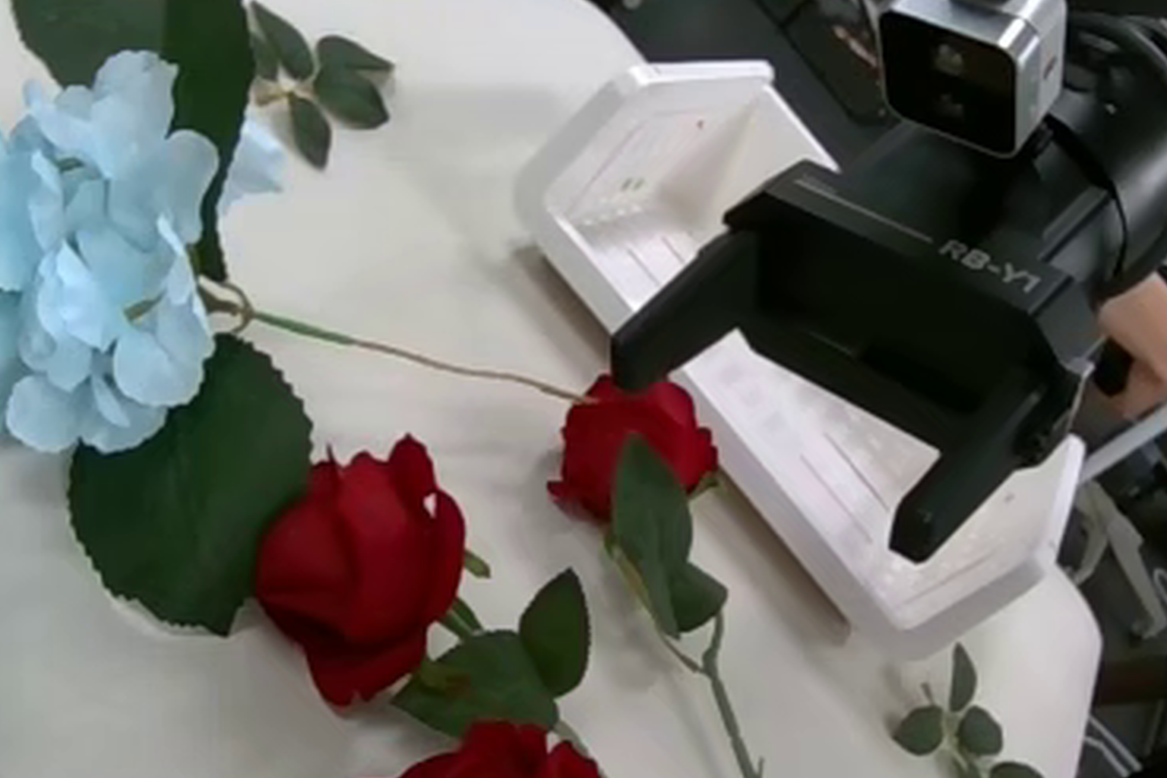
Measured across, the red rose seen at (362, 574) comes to 8 cm.
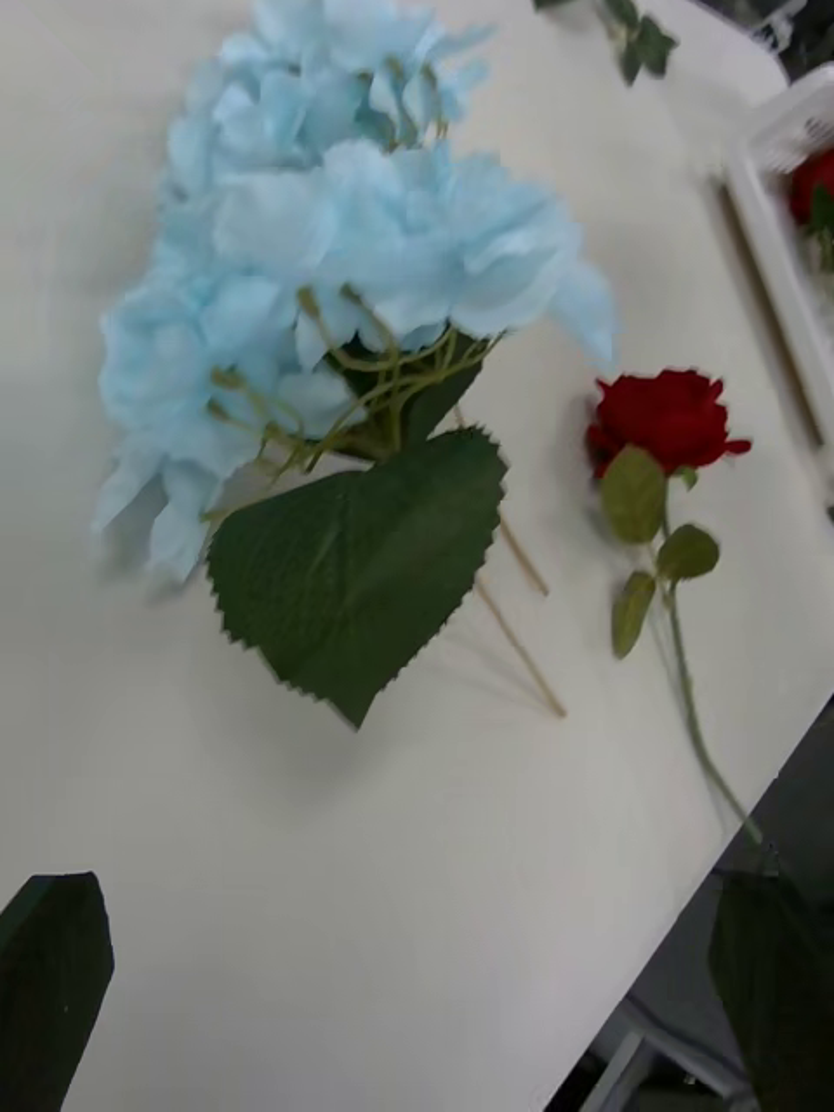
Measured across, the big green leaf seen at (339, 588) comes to 6 cm.
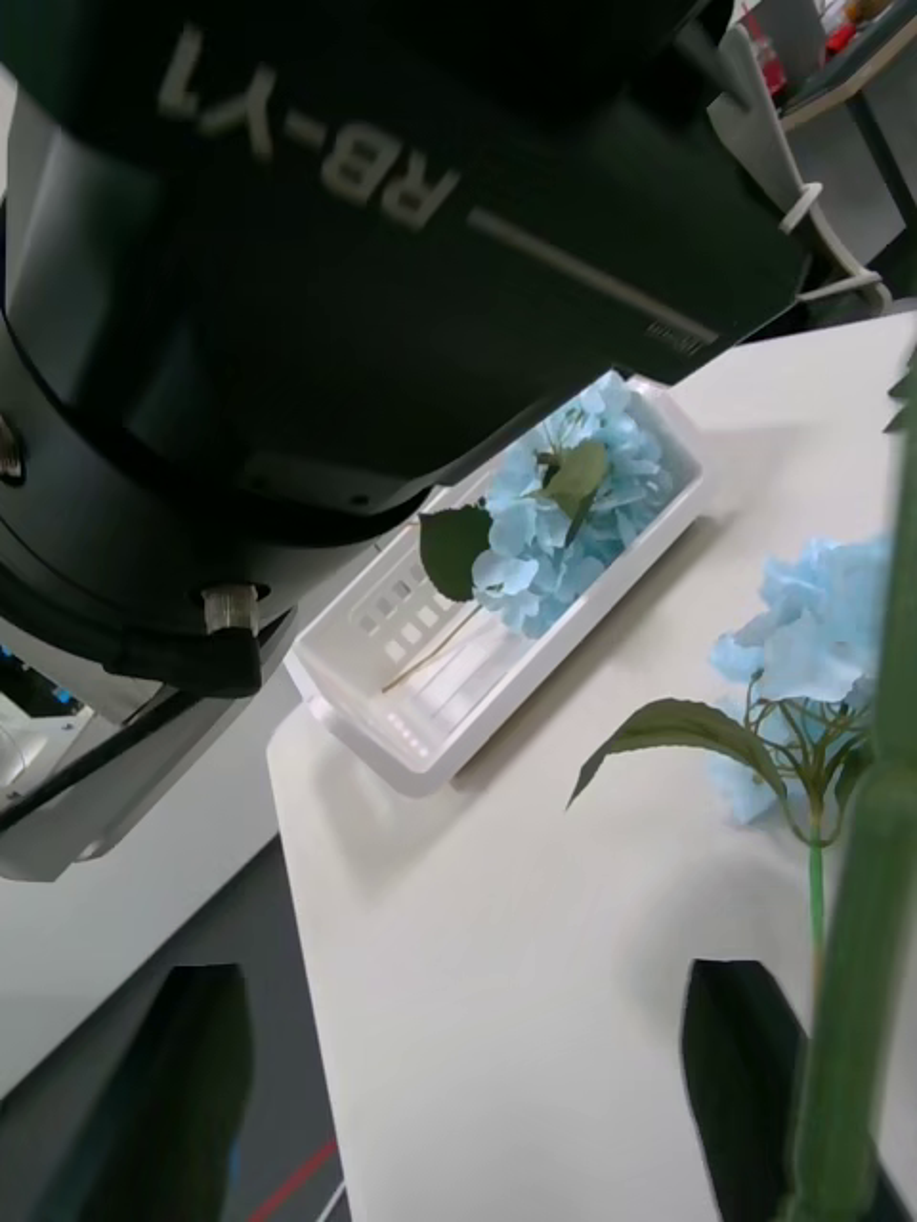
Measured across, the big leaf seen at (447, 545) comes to 5 cm.
